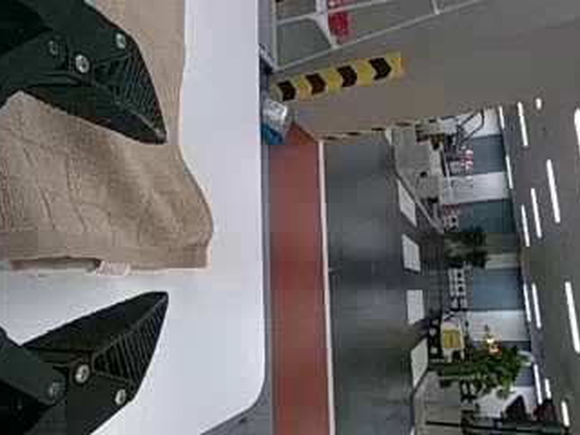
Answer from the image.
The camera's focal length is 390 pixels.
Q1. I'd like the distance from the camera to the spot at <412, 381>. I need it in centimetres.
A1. 574.6 centimetres.

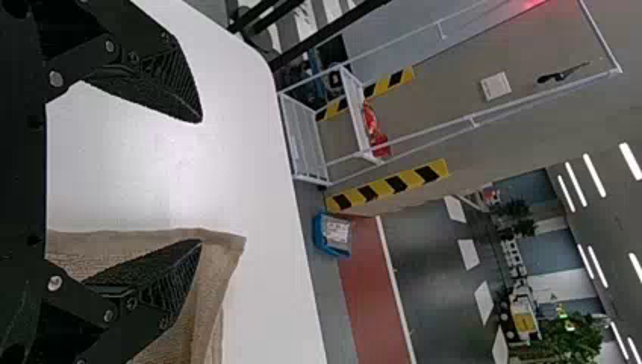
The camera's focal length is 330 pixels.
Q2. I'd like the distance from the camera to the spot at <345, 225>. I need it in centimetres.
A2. 198.9 centimetres.

